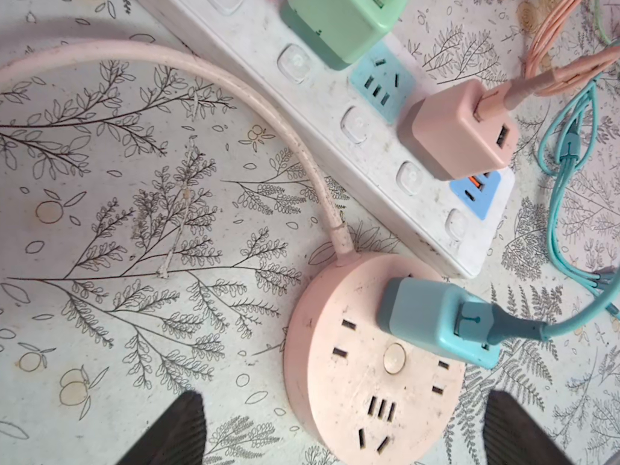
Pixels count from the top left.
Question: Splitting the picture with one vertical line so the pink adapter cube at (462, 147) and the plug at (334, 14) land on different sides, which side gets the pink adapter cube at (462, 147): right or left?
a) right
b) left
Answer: a

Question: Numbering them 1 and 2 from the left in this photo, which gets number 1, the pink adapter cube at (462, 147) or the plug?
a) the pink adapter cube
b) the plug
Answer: b

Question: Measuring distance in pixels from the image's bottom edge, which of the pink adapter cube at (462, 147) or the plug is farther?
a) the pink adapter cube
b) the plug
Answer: b

